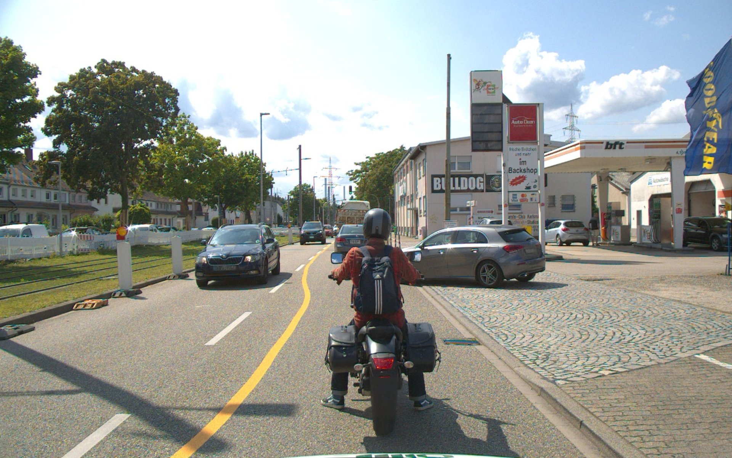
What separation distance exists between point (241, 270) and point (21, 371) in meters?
8.84

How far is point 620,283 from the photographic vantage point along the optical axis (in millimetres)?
14193

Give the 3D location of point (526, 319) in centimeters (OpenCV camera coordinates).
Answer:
(241, 140, 961)

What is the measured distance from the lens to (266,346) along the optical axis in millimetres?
7903

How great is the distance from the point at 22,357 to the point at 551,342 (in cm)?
665

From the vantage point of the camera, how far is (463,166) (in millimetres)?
49927

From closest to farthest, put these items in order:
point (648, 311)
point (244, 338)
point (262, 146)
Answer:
point (244, 338) → point (648, 311) → point (262, 146)

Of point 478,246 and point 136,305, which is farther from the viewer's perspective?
point 478,246

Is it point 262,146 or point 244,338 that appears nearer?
point 244,338

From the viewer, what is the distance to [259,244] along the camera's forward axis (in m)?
16.5

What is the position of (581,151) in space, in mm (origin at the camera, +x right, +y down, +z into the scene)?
(9784, -3283, 28658)

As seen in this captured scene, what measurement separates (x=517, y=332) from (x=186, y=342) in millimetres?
4519

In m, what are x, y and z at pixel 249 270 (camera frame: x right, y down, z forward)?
(-3.11, 1.09, 15.71)

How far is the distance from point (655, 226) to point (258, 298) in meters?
24.6

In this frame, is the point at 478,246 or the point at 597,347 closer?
the point at 597,347

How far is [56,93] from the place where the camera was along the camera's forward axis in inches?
1580

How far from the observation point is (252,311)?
11.1 metres

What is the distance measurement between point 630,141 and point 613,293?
18578 millimetres

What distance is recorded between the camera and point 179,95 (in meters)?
43.3

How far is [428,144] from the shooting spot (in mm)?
49580

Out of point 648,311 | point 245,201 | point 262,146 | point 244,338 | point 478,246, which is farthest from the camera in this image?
point 245,201

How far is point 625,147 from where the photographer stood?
2865 centimetres

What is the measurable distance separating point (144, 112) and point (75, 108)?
428 cm
